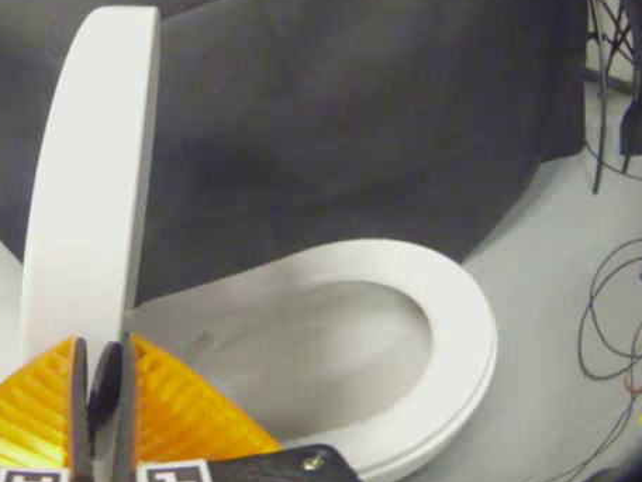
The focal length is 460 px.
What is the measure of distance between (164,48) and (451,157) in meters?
0.545

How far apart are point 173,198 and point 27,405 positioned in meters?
0.693

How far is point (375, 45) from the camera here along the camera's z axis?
662mm

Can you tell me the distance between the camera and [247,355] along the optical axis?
0.518 meters

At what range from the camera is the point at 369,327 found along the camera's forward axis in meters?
0.497

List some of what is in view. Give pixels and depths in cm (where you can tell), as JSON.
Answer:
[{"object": "pale floor", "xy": [541, 433]}, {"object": "seat", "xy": [428, 345], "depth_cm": 43.1}, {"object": "toilet lid", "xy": [90, 176]}]

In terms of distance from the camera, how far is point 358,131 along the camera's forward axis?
29.44 inches

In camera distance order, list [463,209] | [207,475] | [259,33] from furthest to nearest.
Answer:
1. [463,209]
2. [259,33]
3. [207,475]

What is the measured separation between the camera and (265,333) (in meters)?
0.524

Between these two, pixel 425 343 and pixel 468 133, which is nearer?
pixel 425 343

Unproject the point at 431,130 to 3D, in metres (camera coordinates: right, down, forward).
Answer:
(0.206, -0.201, 0.781)

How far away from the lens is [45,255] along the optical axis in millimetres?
119

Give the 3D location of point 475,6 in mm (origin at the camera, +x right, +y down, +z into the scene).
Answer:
(306, -399, 657)

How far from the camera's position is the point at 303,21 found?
0.614 metres

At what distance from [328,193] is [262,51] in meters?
0.301

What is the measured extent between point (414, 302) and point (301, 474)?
401 millimetres

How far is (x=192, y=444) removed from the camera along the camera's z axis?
9.4 centimetres

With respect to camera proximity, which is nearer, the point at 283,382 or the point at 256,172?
the point at 283,382
